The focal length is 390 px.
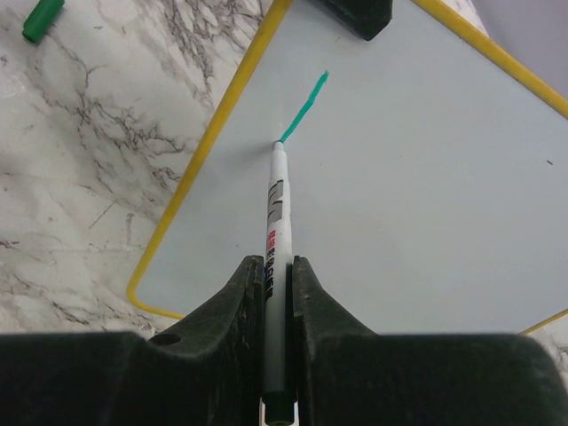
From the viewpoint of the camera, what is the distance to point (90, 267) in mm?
308

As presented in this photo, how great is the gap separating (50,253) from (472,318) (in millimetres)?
357

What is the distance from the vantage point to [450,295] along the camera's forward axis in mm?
312

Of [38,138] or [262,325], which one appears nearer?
[262,325]

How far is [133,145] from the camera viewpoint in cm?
33.0

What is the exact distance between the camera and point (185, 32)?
0.358 metres

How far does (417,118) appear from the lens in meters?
0.196

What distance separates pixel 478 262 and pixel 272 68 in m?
0.211

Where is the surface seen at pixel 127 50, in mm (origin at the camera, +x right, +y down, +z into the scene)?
(-135, -141, 334)

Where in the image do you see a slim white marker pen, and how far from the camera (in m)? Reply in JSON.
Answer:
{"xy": [277, 195], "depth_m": 0.164}

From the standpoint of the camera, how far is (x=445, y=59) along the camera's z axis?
0.569 feet

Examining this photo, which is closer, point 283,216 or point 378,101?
point 283,216

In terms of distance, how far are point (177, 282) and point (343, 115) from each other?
0.171 meters

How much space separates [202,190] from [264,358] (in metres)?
0.134

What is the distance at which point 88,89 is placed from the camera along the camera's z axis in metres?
0.318

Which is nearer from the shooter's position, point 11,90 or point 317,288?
point 317,288

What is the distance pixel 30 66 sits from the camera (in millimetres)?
301

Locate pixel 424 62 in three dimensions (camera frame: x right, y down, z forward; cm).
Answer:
(6.5, -6.9, 17.5)

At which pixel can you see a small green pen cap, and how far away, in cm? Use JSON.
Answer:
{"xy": [43, 18], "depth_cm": 29.9}
